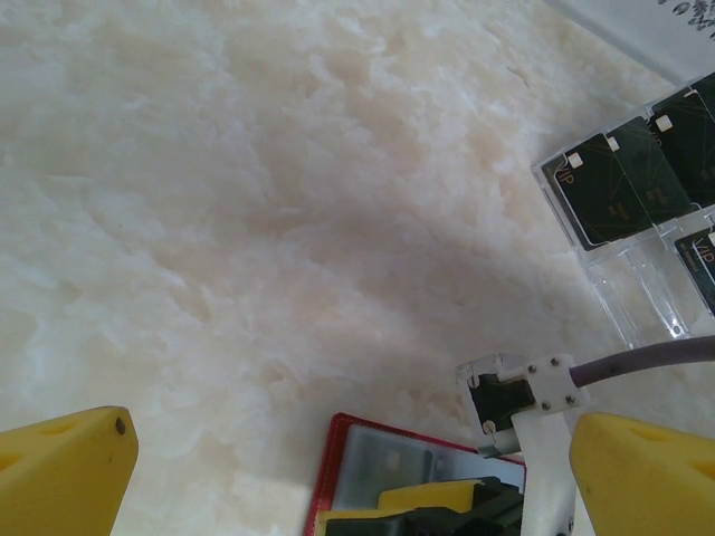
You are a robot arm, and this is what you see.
The end effector points straight at the black VIP credit card seen at (682, 123) after shifting 10.2in to the right and 1.0in up.
Along the gripper's pointing direction, the black VIP credit card seen at (682, 123) lies ahead of the fingertips by 11.6in.
